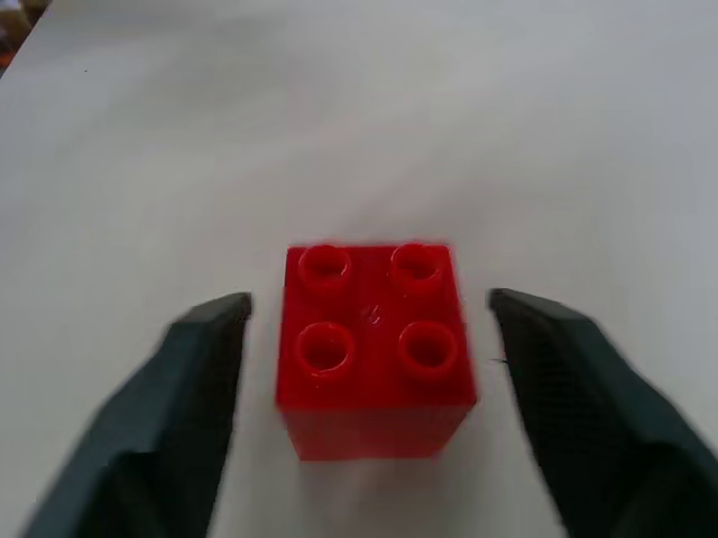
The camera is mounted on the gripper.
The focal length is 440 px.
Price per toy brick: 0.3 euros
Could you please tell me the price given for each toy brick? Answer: 0.3 euros
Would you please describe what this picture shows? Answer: A red toy brick with four studs sits on a pale surface, between two dark, blurry gripper fingers.
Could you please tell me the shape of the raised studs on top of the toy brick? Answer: The studs are round, with hollow centres.
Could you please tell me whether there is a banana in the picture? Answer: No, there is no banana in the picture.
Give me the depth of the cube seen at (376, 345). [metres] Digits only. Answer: 0.081
